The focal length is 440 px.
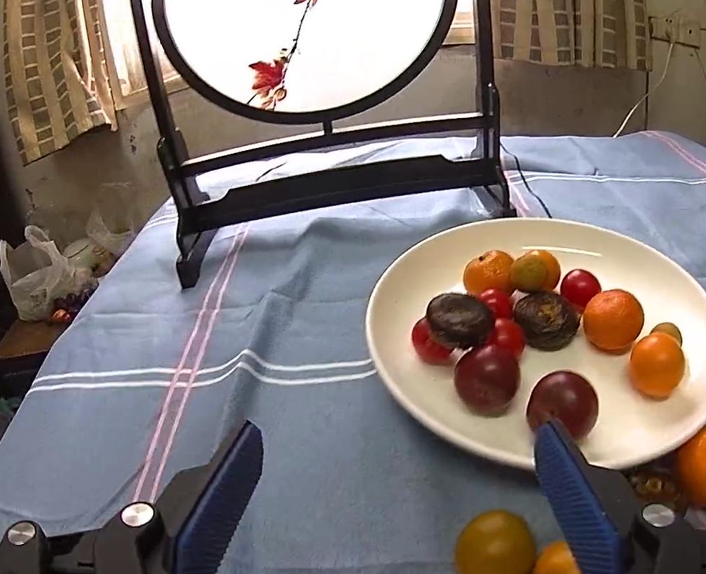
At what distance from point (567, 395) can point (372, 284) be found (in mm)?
220

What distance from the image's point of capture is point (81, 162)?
1.145m

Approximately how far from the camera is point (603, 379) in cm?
24.6

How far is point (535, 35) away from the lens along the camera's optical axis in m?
0.810

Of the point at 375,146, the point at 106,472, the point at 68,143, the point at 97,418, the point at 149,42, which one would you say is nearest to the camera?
the point at 106,472

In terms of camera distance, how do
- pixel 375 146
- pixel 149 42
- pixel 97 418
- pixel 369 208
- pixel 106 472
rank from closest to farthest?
pixel 106 472, pixel 97 418, pixel 149 42, pixel 369 208, pixel 375 146

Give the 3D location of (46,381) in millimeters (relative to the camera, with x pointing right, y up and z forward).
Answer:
(-284, -80, 325)

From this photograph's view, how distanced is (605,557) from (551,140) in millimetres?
706

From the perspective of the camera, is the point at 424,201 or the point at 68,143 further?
the point at 68,143

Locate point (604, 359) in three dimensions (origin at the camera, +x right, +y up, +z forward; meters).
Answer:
(0.168, -0.048, 0.259)

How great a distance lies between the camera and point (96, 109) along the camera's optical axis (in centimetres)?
90.0

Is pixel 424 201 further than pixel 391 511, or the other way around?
pixel 424 201

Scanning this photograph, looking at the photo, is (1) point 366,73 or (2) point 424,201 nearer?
(1) point 366,73

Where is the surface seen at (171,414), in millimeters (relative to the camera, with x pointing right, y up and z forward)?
(-132, -88, 287)

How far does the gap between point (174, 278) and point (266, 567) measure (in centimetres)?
33.7

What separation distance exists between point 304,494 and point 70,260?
120.9cm

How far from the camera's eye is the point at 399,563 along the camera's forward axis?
181 millimetres

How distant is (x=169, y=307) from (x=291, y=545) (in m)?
0.278

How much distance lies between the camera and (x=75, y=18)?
31.86 inches

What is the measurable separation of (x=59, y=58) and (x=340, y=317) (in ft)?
3.505

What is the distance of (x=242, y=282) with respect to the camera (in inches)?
16.30

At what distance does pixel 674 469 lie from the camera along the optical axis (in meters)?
0.171

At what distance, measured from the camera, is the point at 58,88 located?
0.846 meters
